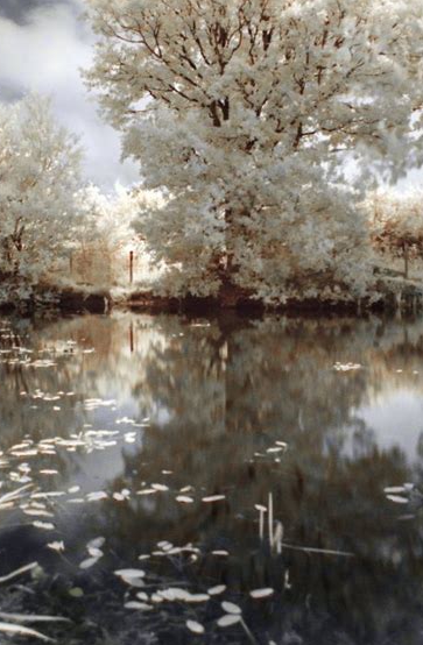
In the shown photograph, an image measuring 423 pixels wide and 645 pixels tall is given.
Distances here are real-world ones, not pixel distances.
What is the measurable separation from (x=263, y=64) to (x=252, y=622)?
1972cm

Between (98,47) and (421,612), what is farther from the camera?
(98,47)

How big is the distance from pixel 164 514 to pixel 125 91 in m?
21.0

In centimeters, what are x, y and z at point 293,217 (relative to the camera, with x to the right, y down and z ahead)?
(252, -326, 2058)

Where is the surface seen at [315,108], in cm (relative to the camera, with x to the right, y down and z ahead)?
(338, -696, 2156)

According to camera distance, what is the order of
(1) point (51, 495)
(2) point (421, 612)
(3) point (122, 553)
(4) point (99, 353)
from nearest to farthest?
(2) point (421, 612) → (3) point (122, 553) → (1) point (51, 495) → (4) point (99, 353)

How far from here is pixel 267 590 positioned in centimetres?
389

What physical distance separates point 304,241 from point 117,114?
8557 millimetres

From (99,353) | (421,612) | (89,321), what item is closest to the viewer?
(421,612)

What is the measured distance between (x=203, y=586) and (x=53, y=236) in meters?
22.7

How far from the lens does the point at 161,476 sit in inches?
233

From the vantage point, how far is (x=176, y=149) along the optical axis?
815 inches

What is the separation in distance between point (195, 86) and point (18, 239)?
8.78 meters

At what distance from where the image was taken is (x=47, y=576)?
4095 mm

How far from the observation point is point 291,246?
845 inches

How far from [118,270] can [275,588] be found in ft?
81.9

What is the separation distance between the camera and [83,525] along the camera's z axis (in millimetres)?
4847

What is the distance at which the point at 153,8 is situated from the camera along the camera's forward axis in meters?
20.9

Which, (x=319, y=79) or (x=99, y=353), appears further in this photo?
(x=319, y=79)

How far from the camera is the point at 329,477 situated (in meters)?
5.87

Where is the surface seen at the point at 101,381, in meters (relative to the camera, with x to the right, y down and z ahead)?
(-1.71, 0.92, 10.52)

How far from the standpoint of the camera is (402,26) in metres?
19.5

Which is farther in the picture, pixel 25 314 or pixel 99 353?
pixel 25 314
